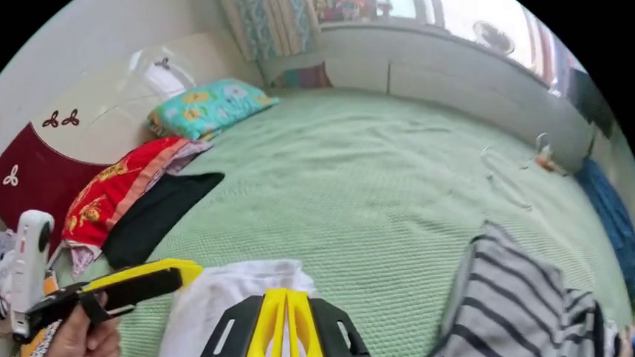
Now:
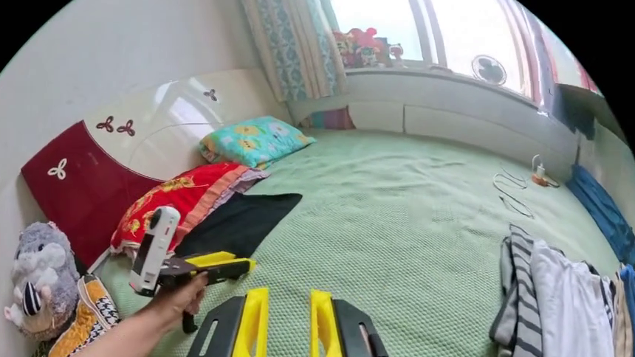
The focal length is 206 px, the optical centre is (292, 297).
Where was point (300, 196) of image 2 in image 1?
[223, 175]
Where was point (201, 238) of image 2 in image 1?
[121, 234]
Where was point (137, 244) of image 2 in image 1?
[75, 242]
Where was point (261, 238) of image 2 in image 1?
[162, 235]
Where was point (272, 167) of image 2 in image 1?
[220, 136]
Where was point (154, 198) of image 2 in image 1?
[92, 189]
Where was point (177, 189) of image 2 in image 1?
[111, 178]
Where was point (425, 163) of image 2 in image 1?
[398, 126]
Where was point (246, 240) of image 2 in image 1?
[149, 238]
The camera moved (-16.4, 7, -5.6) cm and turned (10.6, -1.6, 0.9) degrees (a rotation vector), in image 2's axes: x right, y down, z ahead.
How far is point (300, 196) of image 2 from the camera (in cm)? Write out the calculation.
Same point in image 1: (223, 175)
Lens distortion: too large to triangulate
Estimated depth ≈ 48.7 cm
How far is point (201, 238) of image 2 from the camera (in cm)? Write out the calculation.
Same point in image 1: (121, 234)
Lens distortion: too large to triangulate
Estimated depth ≈ 44.4 cm
